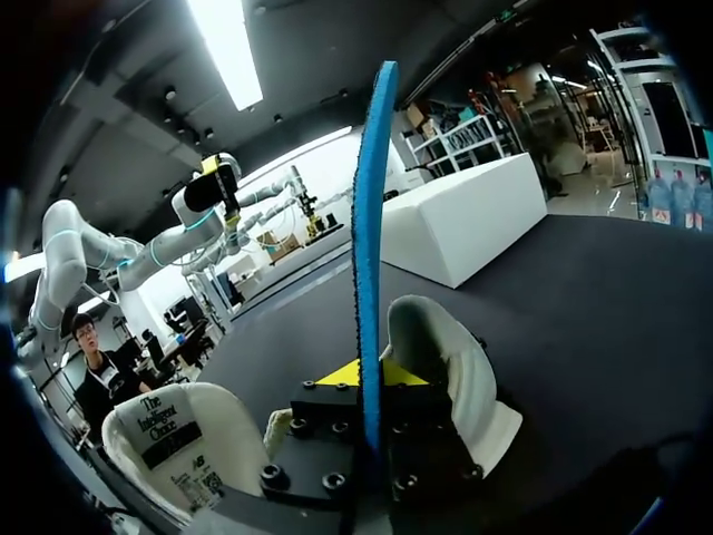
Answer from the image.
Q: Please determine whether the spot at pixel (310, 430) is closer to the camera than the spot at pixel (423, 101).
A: yes
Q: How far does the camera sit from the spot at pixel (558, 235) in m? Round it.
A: approx. 0.3 m
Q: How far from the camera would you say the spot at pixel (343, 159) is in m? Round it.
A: approx. 4.4 m
